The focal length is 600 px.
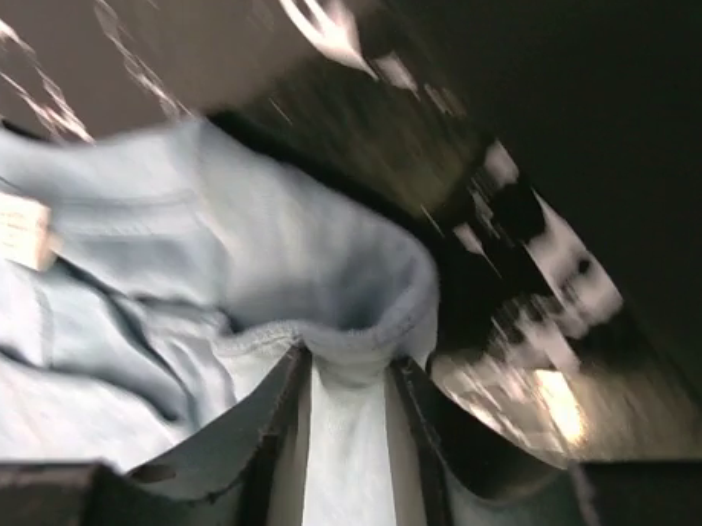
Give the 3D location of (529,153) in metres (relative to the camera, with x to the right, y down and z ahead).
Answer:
(0.035, -0.021, 0.117)

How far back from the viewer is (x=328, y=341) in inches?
5.79

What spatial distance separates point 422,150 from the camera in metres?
0.127

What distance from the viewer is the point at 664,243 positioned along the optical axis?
111mm

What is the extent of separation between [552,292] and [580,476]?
97 millimetres

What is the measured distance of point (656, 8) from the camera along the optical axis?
0.097 m

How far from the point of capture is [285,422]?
0.096 metres

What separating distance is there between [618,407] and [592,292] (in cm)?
2.9

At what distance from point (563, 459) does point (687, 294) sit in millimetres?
53

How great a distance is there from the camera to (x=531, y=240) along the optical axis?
124 millimetres

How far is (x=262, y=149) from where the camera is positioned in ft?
0.485

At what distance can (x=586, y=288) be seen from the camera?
12.2cm

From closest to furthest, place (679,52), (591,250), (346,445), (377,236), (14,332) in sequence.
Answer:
(679,52) → (591,250) → (377,236) → (346,445) → (14,332)

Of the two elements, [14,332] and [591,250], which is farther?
[14,332]

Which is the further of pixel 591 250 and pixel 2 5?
pixel 2 5

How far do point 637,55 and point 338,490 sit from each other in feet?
0.455

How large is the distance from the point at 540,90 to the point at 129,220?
0.121 meters

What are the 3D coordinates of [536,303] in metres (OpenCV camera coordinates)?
(0.040, 0.009, 0.129)

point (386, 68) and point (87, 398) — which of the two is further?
point (87, 398)

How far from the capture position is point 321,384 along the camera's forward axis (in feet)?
0.525

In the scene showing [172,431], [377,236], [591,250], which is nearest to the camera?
[591,250]

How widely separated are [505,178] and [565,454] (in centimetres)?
7.0

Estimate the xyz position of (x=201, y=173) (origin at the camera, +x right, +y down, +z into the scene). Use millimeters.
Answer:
(-39, -23, 157)
